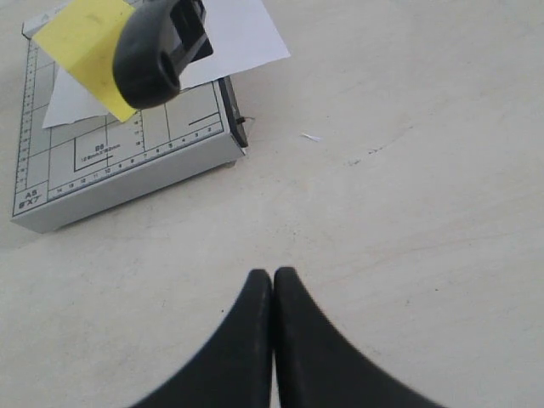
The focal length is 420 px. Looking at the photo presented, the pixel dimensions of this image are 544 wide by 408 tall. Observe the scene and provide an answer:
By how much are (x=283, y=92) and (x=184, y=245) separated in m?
0.14

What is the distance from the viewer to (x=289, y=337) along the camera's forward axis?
0.267 feet

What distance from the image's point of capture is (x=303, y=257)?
269mm

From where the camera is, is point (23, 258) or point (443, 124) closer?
point (443, 124)

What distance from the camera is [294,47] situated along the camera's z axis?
35.7 centimetres

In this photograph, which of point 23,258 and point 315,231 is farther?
point 23,258

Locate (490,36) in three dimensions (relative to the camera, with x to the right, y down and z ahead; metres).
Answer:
(0.156, -0.106, 0.302)

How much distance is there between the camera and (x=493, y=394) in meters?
0.21

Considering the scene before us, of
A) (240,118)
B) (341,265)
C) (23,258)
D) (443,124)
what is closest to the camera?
(341,265)

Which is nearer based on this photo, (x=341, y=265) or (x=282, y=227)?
(x=341, y=265)

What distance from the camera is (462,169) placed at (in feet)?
0.87

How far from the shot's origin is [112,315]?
29.3 cm

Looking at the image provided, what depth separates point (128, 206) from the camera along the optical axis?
0.33 m

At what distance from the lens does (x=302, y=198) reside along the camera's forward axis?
0.947 feet

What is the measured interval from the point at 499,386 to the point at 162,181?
244mm

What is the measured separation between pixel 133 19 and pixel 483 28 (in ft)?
0.85

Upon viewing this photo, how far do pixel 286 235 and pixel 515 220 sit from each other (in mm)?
136

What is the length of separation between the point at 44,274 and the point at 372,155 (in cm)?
26.4

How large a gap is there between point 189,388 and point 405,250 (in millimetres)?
209

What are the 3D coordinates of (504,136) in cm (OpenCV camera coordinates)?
(14.7, -3.1, 26.5)

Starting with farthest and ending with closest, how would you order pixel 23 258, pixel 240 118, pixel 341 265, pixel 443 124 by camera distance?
pixel 23 258
pixel 240 118
pixel 443 124
pixel 341 265

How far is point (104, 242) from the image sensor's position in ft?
1.06

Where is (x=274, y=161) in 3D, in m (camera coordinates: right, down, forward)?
(0.003, -0.018, 0.309)
